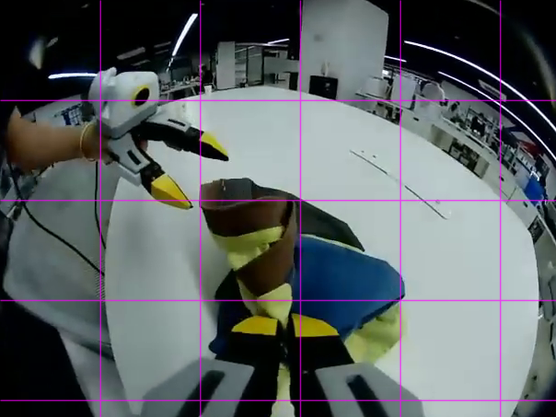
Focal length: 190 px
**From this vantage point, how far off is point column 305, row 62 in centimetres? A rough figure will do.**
247cm

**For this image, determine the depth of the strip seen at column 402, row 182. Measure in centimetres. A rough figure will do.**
37cm

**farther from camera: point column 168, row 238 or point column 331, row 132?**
point column 331, row 132

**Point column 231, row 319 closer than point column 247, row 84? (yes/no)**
yes

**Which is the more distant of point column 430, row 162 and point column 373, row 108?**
point column 373, row 108

